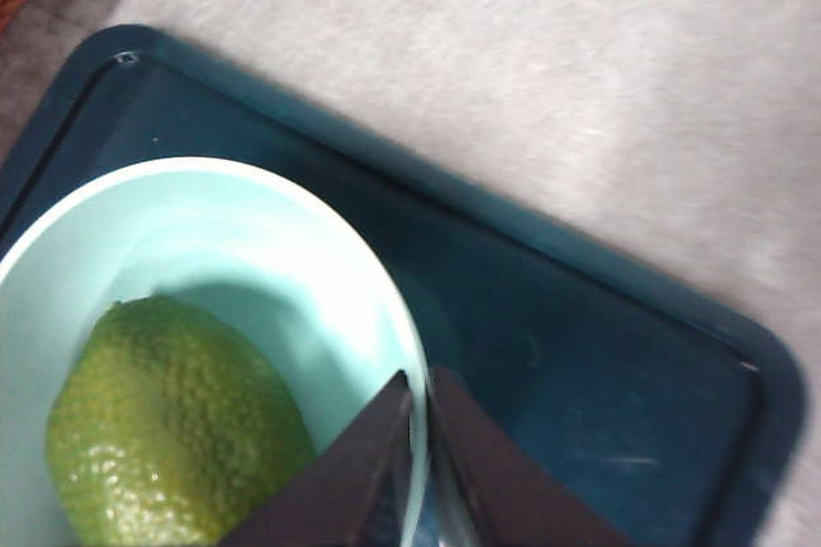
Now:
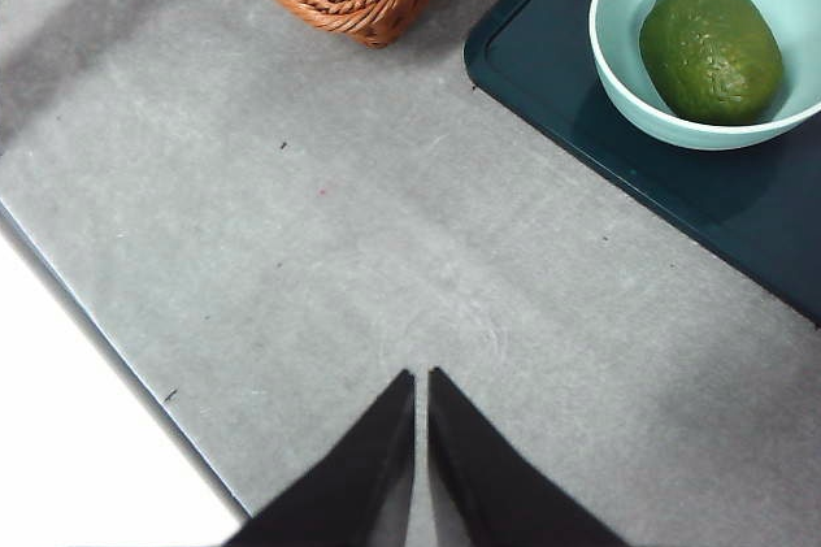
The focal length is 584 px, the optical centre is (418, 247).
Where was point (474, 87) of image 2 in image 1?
out of view
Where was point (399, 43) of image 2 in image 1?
out of view
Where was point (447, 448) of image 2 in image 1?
on the gripper
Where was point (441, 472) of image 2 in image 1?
on the gripper
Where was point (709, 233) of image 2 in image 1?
out of view
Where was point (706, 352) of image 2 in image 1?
out of view
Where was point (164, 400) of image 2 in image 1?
out of view
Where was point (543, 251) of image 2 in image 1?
out of view
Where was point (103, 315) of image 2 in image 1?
out of view
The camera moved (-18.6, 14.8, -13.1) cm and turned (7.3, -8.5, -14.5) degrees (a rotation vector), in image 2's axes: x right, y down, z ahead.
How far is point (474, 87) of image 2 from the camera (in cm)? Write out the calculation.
In image 1: out of view, so can't triangulate
Estimated depth ~ 34.9 cm
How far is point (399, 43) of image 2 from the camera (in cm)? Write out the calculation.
In image 1: out of view, so can't triangulate
Estimated depth ~ 36.9 cm
